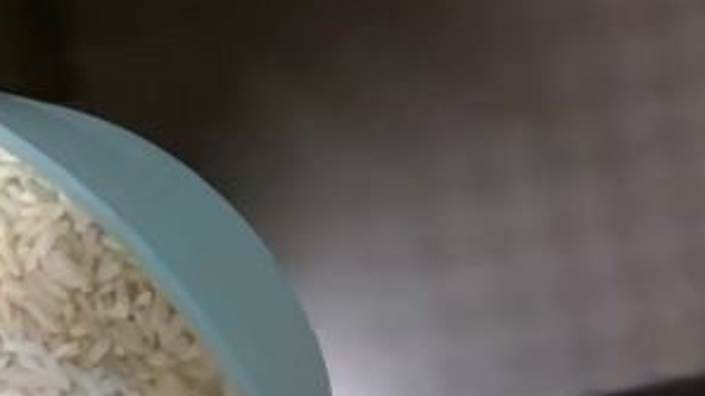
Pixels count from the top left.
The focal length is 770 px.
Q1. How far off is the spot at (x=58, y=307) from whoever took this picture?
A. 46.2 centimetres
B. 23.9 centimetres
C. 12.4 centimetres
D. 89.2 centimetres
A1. C

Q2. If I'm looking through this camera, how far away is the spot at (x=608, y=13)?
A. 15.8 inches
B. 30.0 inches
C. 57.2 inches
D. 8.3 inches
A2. D

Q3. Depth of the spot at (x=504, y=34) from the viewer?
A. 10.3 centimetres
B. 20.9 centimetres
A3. B

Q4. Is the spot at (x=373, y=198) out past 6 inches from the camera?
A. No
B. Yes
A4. B

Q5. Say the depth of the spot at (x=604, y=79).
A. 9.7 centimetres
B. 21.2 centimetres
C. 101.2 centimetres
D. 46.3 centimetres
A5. B

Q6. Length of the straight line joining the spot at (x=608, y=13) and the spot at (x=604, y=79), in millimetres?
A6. 18 millimetres.

